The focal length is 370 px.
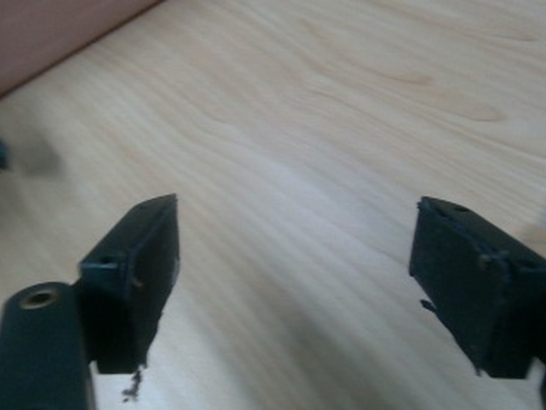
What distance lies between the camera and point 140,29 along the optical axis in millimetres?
270

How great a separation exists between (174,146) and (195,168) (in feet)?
0.072

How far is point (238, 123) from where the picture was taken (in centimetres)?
20.9

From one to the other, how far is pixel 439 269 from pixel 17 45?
278 mm

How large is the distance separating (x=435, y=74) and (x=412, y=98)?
0.91 inches

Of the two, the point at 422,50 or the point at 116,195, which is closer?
the point at 116,195

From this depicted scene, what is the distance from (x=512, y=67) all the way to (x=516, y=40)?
0.024m

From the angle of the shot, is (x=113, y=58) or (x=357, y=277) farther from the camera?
(x=113, y=58)

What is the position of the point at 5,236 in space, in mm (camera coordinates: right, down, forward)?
(-140, 17, 187)

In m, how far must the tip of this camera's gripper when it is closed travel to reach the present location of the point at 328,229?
0.059

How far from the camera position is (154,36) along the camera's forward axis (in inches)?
10.34

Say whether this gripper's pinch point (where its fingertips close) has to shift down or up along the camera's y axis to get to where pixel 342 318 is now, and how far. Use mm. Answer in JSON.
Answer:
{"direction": "down", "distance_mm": 38}

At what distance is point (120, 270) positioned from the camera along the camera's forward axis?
0.215ft

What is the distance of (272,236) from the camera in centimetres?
17.0

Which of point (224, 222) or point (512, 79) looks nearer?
point (224, 222)

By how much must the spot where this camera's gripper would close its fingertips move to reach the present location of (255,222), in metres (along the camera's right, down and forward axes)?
(-0.013, 0.002, 0.062)

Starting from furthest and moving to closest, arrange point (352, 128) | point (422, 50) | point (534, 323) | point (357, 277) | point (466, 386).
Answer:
1. point (422, 50)
2. point (352, 128)
3. point (357, 277)
4. point (466, 386)
5. point (534, 323)

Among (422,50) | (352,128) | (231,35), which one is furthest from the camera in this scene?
(231,35)

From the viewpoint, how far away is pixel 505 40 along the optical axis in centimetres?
21.8

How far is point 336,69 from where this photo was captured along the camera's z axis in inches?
8.75

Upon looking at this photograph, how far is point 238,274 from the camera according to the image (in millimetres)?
162

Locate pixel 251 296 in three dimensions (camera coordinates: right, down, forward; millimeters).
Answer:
(-9, 39, 156)

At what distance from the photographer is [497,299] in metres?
0.071

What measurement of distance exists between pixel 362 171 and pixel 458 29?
12.2 cm

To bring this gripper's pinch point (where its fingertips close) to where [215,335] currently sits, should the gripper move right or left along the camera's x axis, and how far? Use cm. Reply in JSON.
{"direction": "left", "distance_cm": 2.8}

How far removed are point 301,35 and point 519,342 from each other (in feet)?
0.726

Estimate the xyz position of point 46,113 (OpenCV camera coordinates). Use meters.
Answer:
(-0.147, -0.059, 0.233)
